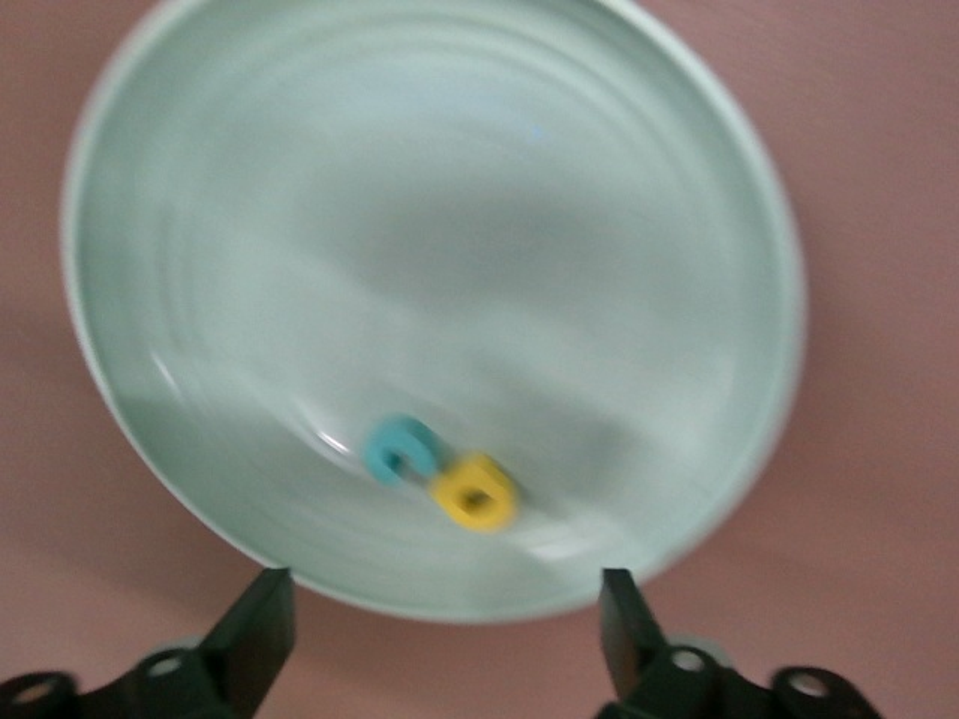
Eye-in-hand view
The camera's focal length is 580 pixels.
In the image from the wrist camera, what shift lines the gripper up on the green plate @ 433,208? Left by 0 cm, up by 11 cm
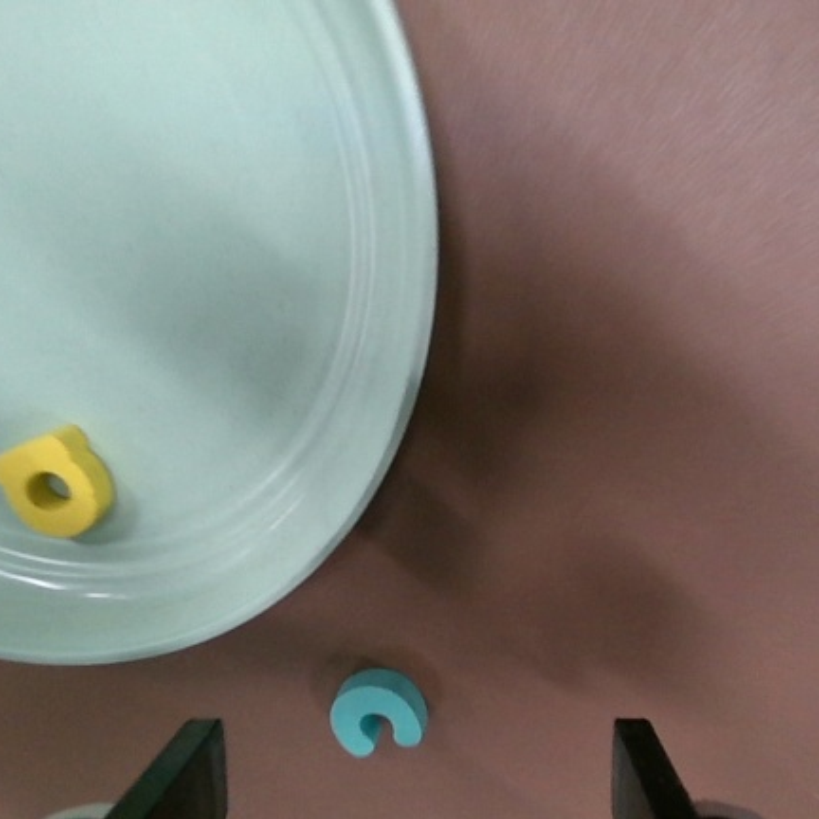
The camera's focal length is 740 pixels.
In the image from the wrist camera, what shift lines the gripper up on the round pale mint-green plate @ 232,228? Left by 4 cm, up by 11 cm
